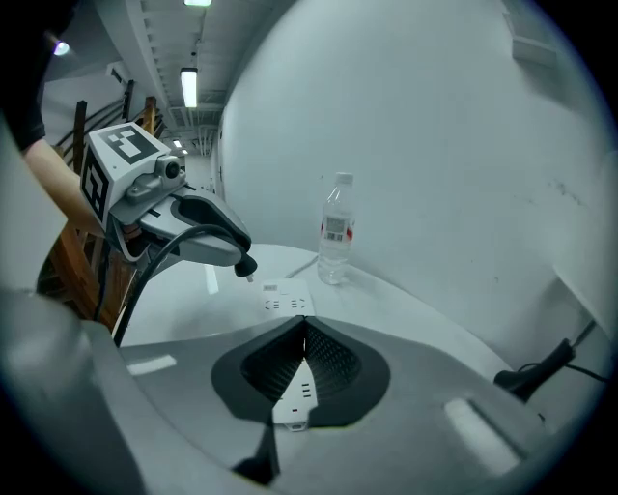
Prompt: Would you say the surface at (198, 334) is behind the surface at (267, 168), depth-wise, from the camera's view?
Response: No.

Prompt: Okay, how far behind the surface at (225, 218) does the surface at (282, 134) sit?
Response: Estimated 426mm.

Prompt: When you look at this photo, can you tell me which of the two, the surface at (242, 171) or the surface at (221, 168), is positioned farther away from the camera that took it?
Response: That's the surface at (221, 168).

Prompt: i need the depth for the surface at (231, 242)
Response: About 132mm from the camera.

